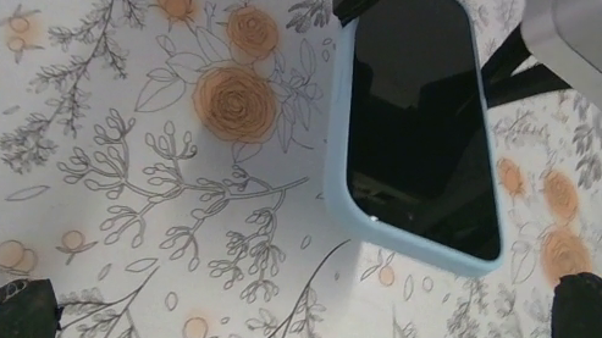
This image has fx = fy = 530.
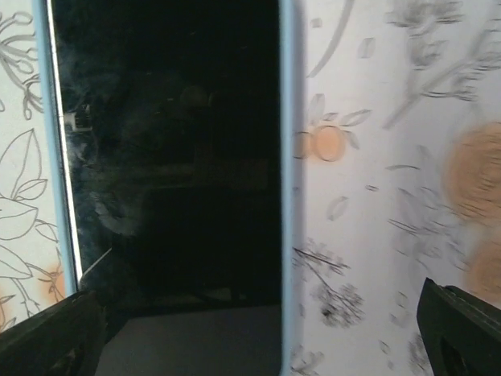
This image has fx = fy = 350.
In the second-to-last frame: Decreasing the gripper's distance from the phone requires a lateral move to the right.
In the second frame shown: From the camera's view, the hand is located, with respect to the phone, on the right.
